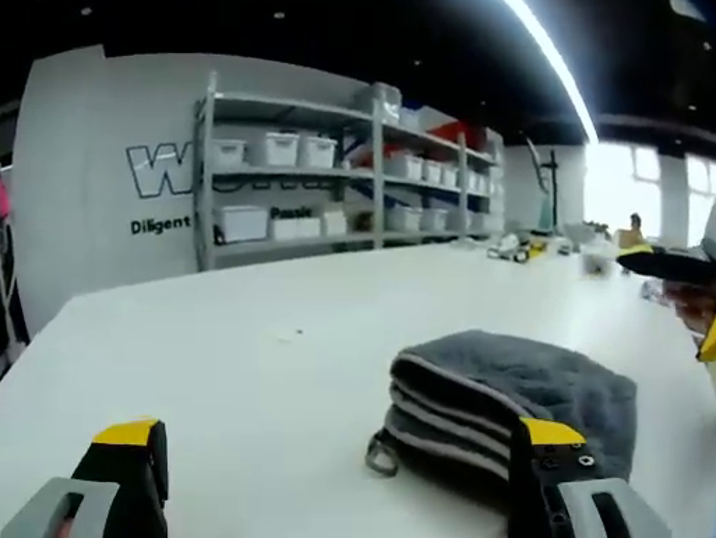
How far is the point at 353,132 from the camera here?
296.0 cm

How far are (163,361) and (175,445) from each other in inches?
6.43

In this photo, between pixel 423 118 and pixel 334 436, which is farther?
pixel 423 118

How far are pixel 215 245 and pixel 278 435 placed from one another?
7.089 ft

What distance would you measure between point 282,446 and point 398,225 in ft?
10.26

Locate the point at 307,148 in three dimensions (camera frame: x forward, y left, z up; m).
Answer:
(2.106, 0.366, 0.918)

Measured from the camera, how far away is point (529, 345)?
0.22m

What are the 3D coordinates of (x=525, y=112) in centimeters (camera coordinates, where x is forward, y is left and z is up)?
(378.4, -276.1, 258.7)

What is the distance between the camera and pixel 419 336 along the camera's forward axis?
0.40 m

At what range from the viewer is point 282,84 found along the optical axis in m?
2.51

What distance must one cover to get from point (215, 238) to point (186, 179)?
2.047 feet

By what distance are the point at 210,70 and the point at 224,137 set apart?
74.4 cm

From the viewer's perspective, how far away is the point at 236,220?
2107 mm

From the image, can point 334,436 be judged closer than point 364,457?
No

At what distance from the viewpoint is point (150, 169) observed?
188.3 cm

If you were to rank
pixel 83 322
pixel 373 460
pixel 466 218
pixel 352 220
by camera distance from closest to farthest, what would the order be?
pixel 373 460, pixel 83 322, pixel 352 220, pixel 466 218

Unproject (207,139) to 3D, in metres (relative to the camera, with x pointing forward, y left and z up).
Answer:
(1.633, 0.963, 0.876)

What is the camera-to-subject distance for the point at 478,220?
4.20 metres

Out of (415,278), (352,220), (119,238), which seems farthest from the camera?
(352,220)

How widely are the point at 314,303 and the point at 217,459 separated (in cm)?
38.0

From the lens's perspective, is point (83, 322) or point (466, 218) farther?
point (466, 218)

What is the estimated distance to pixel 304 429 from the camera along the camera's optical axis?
0.21 meters

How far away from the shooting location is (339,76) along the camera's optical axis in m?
2.94
